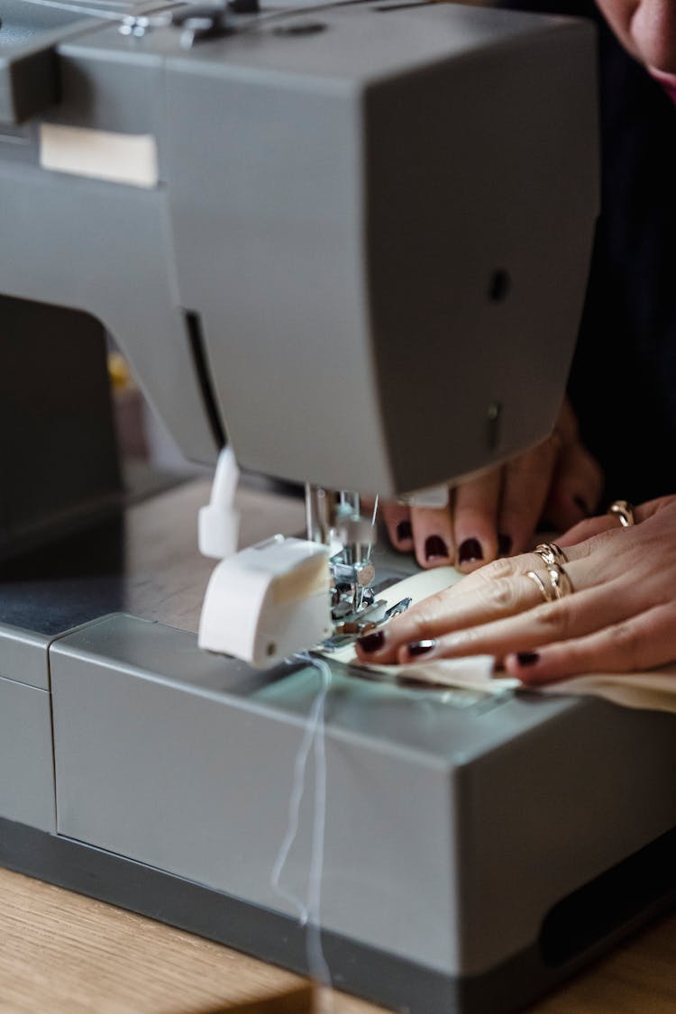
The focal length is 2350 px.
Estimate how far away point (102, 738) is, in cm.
93.9
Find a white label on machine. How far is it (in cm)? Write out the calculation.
Location: (99, 154)
Edges: (40, 143), (156, 164)
Size in the image = sqrt((156 - 40)^2 + (164 - 143)^2) = 118 px
Physical size ≈ 4.4 cm
Distance from the camera = focal length * physical size / size in the image = 2350 * 4.4 / 118 = 87.6 cm
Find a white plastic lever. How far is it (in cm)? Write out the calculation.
Location: (221, 510)
Edges: (214, 558), (229, 446)
Size in the image = sqrt((229 - 214)^2 + (558 - 446)^2) = 113 px
Physical size ≈ 4.3 cm
Distance from the camera = focal length * physical size / size in the image = 2350 * 4.3 / 113 = 89.4 cm
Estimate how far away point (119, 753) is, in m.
0.935
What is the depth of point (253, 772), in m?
0.895
